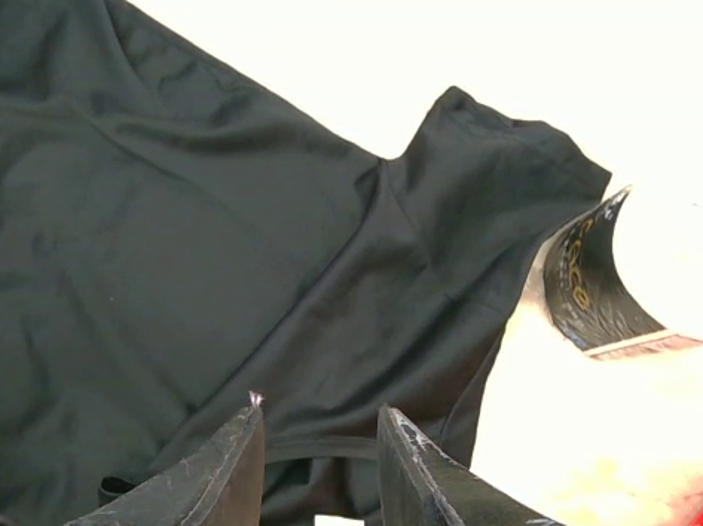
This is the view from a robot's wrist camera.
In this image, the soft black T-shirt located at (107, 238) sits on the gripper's left.
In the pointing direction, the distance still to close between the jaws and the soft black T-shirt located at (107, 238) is 0.223 m.
